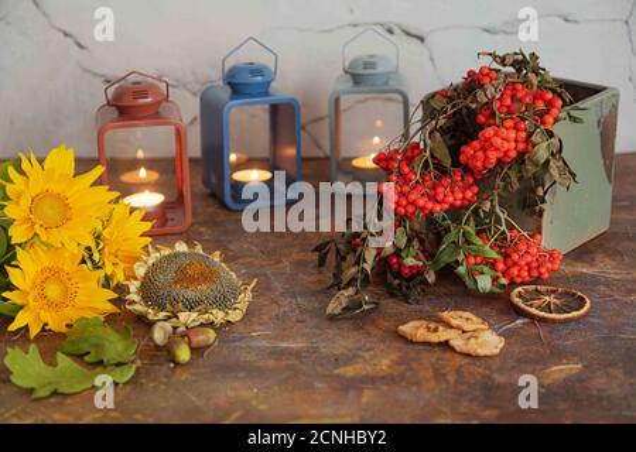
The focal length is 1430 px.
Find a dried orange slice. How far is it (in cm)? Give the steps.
Pixel: (550, 302)
Edge pixels: (510, 298), (591, 307)
Apparent span = sqrt((591 - 510)^2 + (307 - 298)^2) = 81 px
True span ≈ 6.2 cm
Distance = focal length * true span / apparent span = 1430 * 6.2 / 81 = 109.5 cm
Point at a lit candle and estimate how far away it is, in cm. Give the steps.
Pixel: (149, 205)
Edge pixels: (130, 195), (164, 216)
Apparent span = sqrt((164 - 130)^2 + (216 - 195)^2) = 40 px
True span ≈ 3.6 cm
Distance = focal length * true span / apparent span = 1430 * 3.6 / 40 = 128.7 cm
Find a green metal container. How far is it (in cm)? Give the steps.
Pixel: (588, 168)
Edge pixels: (560, 249), (604, 86)
Apparent span = sqrt((604 - 560)^2 + (249 - 86)^2) = 169 px
True span ≈ 14.0 cm
Distance = focal length * true span / apparent span = 1430 * 14.0 / 169 = 118.5 cm
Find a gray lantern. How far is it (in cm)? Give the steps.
Pixel: (365, 112)
Edge pixels: (351, 180), (382, 34)
Apparent span = sqrt((382 - 351)^2 + (180 - 34)^2) = 149 px
True span ≈ 15.0 cm
Distance = focal length * true span / apparent span = 1430 * 15.0 / 149 = 144.0 cm
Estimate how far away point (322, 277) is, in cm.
115.6
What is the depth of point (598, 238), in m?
1.229
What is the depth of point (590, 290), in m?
1.128
